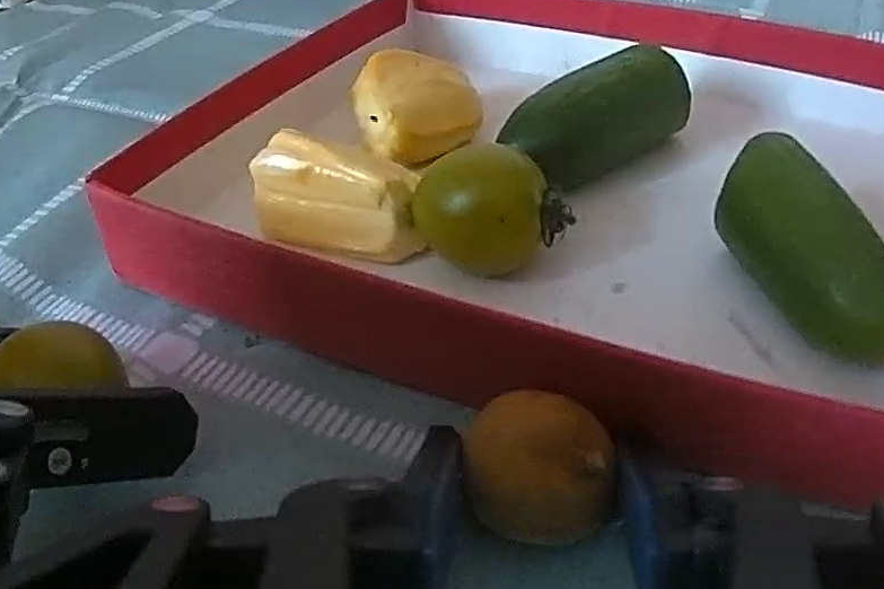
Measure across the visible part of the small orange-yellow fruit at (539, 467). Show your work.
Actual span ≈ 2.7 cm
Edges: (539, 390), (539, 545)
Apparent span = 545 - 390 = 155 px
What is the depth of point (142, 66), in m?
0.36
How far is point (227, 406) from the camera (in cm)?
18.9
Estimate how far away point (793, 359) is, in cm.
20.0
